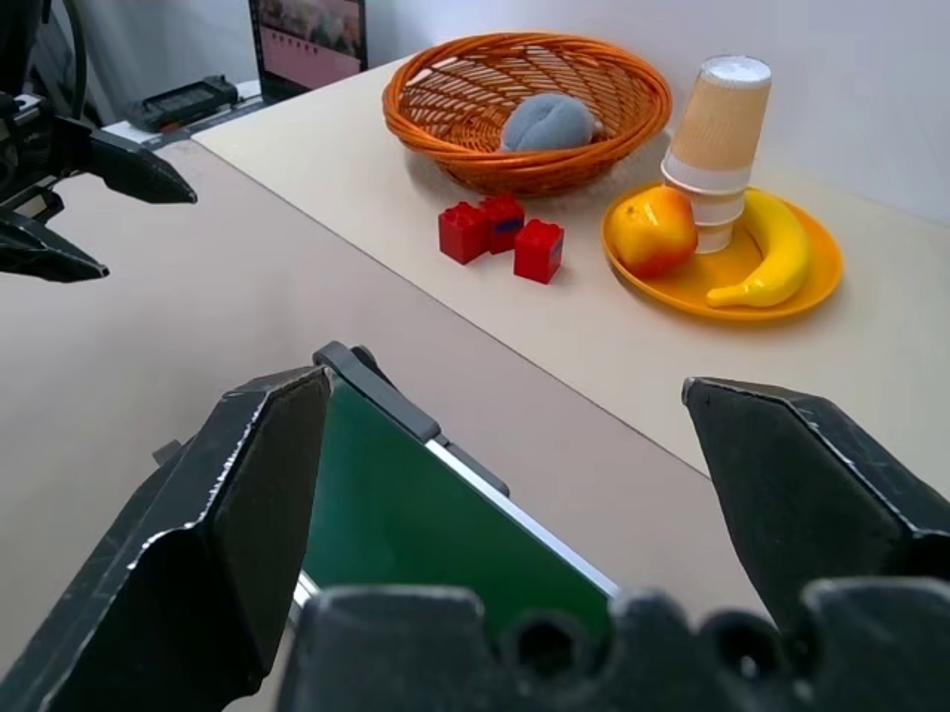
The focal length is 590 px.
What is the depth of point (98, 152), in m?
0.285
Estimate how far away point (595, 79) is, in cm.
64.1
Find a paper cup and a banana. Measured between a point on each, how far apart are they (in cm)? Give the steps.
Paper cup: at (710, 155), depth ~ 44.0 cm
Banana: at (780, 236), depth ~ 45.9 cm
Offset across the image ~ 8.5 cm
Depth offset = 45.9 - 44.0 = 1.9 cm
Distance = sqrt(offset across the image**2 + depth offset**2) = sqrt(8.5**2 + 1.9**2) = 8.7 cm
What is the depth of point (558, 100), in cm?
54.3
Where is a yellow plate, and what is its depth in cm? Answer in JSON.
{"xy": [685, 285], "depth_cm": 46.4}
